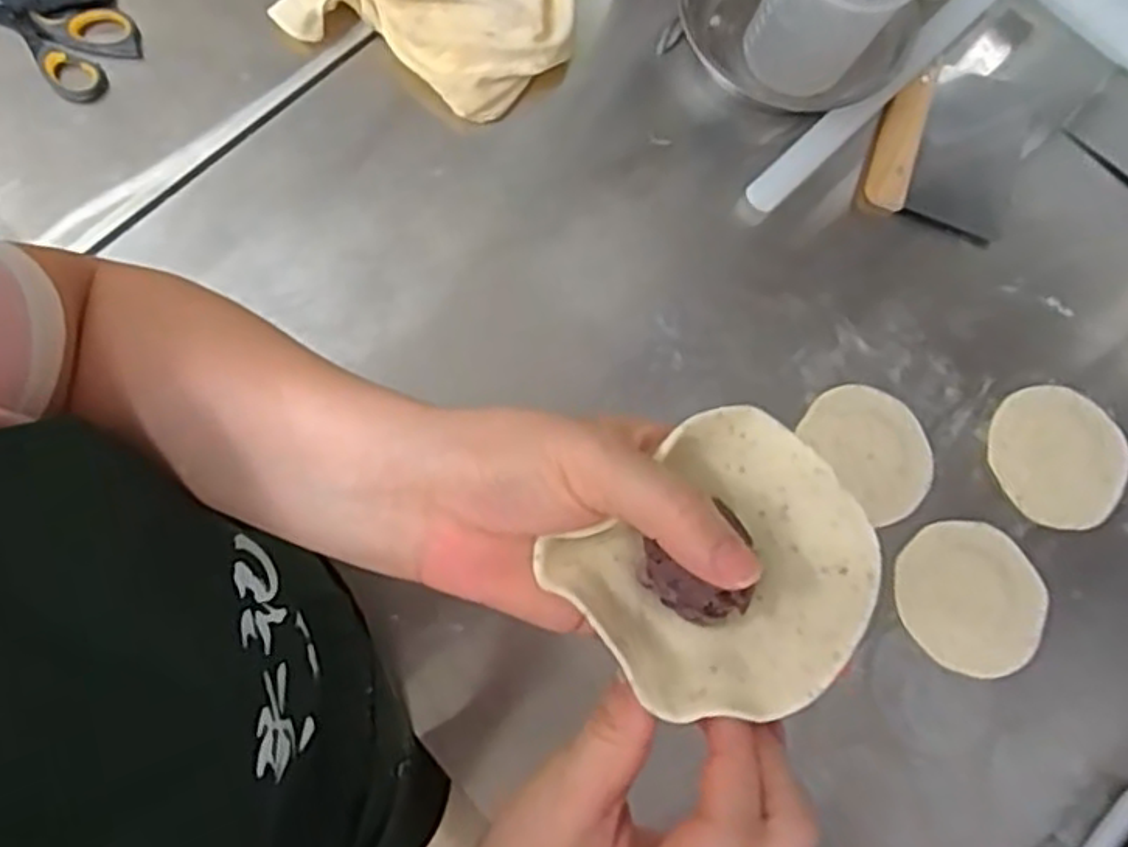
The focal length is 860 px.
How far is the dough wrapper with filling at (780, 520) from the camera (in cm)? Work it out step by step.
Edges: (660, 443), (846, 666)
Actual size ≈ 9.1 cm
Size in pixels = sqrt((846 - 660)^2 + (666 - 443)^2) = 290 px
Depth = focal length * actual size / size in pixels = 860 * 9.1 / 290 = 27.0 cm
